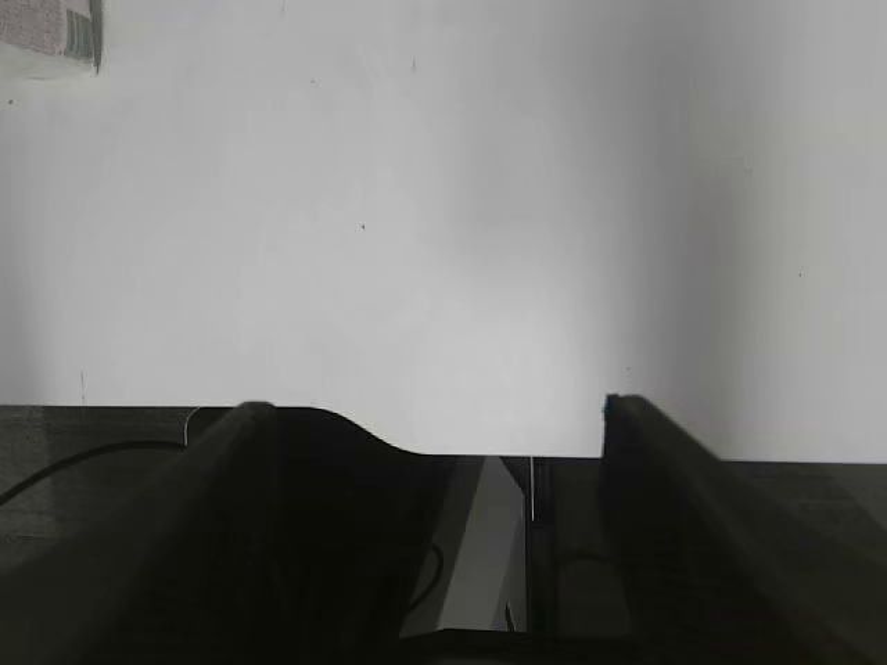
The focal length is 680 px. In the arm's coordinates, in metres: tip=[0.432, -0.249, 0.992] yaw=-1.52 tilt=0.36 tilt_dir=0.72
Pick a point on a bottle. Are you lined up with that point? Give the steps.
Bottle: pixel (54, 35)
Going straight down, the gripper lands at: (533, 298)
Gap right in the image ≈ -0.212 m
Gap up in the image ≈ 0.120 m
Image right, in the arm's axes = (cos(yaw), sin(yaw)) = (cos(-1.52), sin(-1.52)) = (0.051, -0.999)
Image up, in the arm's axes = (-sin(yaw), cos(yaw)) = (0.999, 0.051)
Move = gap right × image right + gap up × image up = -0.212 × (0.051, -0.999) + 0.120 × (0.999, 0.051) = (0.109, 0.218) m
Goal = tip + move = (0.432, -0.249) + (0.109, 0.218) = (0.541, -0.031) m
Distance to move = √(0.109² + 0.218²) = 0.244 m
Lined up (within 0.02 m)? 0.244 ≥ 0.02, so no
